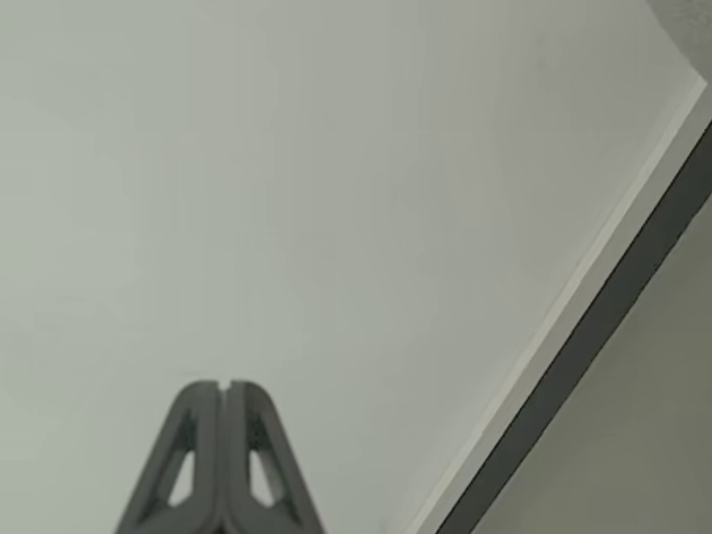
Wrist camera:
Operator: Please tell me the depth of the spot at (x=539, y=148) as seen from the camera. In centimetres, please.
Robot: It's about 68.4cm away.
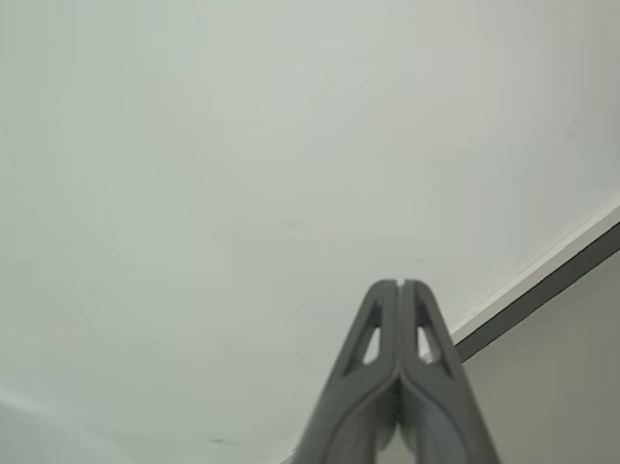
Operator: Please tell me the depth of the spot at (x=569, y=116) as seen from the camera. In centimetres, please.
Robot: It's about 60.4cm away.
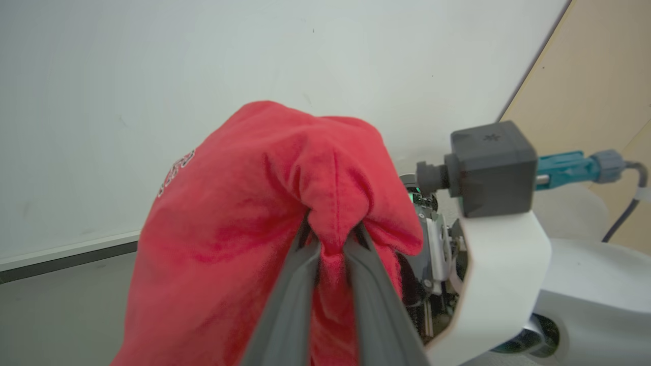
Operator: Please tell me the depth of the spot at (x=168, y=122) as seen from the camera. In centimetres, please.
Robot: It's about 44.6cm away.
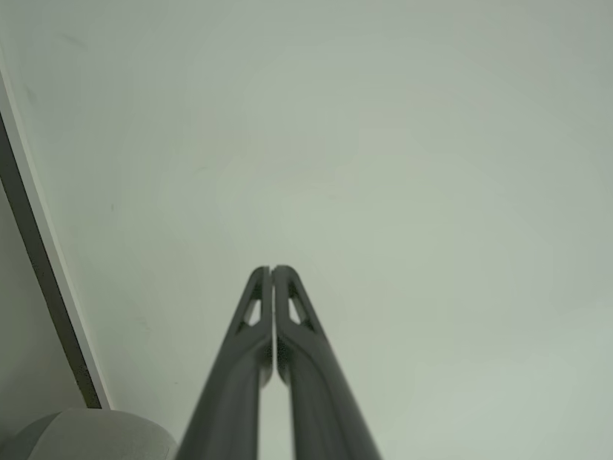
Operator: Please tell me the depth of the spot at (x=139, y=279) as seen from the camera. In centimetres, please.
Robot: It's about 71.9cm away.
